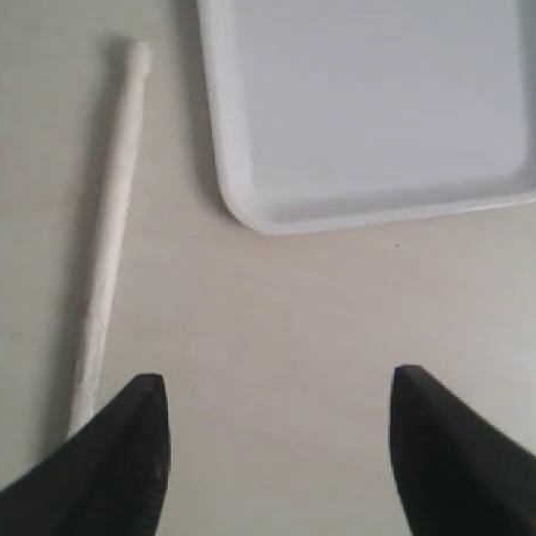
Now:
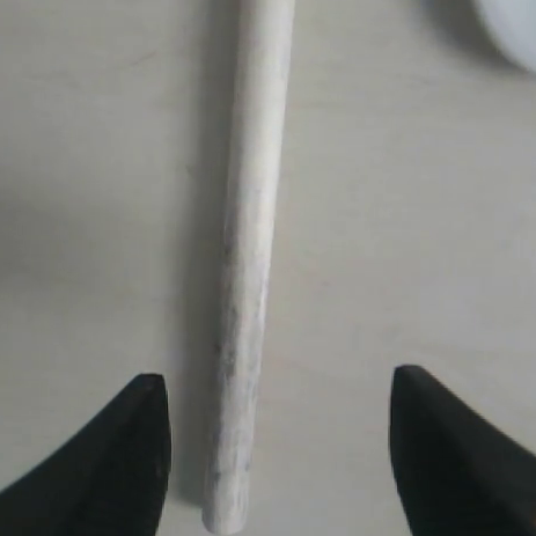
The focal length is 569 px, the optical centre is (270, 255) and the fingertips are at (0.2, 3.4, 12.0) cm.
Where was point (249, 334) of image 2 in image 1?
[93, 358]
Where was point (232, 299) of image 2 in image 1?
[85, 336]
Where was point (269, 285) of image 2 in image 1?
[107, 330]
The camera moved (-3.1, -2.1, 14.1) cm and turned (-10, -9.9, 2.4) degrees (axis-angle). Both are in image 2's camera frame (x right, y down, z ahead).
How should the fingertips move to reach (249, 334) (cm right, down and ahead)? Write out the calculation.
In image 1: (93, 358)
Lens distortion: small
Without the rotation = (93, 358) rotated by (10, 9.9, -2.4) degrees = (201, 260)
Shift in y = 260 - 334 = -74 px
Pixels from centre = 260 - 255 = 5 px
Depth = (focal length * move down - pixels from centre * move ahead) / shift = (569 * (-2.1) - 5 * 14.1) / (-74) = (-1194.9 - 70.5) / (-74) = -1265.4 / (-74) = 17.1 cm
Right of the camera = (x - centre x) * depth / focal length = (249 - 270) * 17.1 / 569 = -0.6 cm
Down from the camera = (y - centre y) * depth / focal length = (334 - 255) * 17.1 / 569 = 2.4 cm
From the fingertips = (right, down, depth) - fingertips = (-0.6, 2.4, 17.1) - (0.2, 3.4, 12.0) = (-0.8, -1.0, 5.1) cm
Would the fingertips close on that exact spot? no
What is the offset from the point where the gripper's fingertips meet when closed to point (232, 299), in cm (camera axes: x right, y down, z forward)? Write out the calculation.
In image 1: (85, 336)
Lens distortion: small
Without the rotation = (85, 336) rotated by (10, 9.9, -2.4) degrees = (192, 240)
Shift in y = 240 - 299 = -59 px
Pixels from centre = 240 - 255 = -15 px
Depth = (focal length * move down - pixels from centre * move ahead) / shift = (569 * (-2.1) - (-15) * 14.1) / (-59) = (-1194.9 - (-211.5)) / (-59) = -983.4 / (-59) = 16.7 cm
Right of the camera = (x - centre x) * depth / focal length = (232 - 270) * 16.7 / 569 = -1.1 cm
Down from the camera = (y - centre y) * depth / focal length = (299 - 255) * 16.7 / 569 = 1.3 cm
From the fingertips = (right, down, depth) - fingertips = (-1.1, 1.3, 16.7) - (0.2, 3.4, 12.0) = (-1.3, -2.1, 4.7) cm
Would the fingertips close on that exact spot? no
